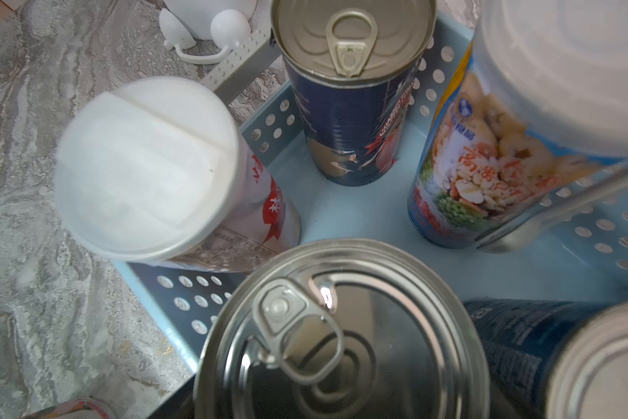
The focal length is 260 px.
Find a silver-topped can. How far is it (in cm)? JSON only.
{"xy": [349, 307], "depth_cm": 7.0}
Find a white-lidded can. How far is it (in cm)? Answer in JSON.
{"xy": [168, 195], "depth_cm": 8.9}
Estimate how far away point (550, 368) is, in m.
0.080
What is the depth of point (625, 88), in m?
0.061
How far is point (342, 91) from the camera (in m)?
0.113
